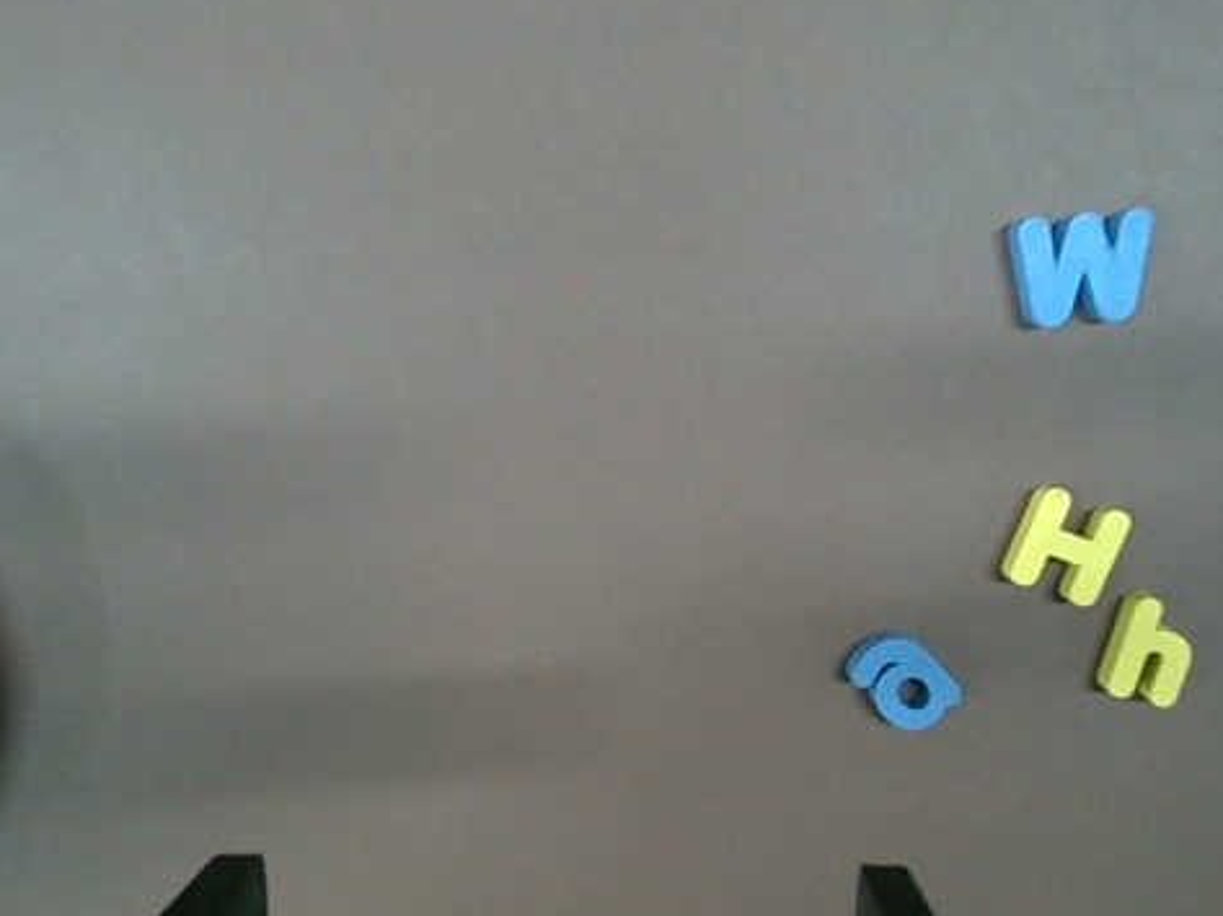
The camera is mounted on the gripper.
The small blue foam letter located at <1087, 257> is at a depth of 0.29 metres.
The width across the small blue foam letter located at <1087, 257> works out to 0.04 metres.
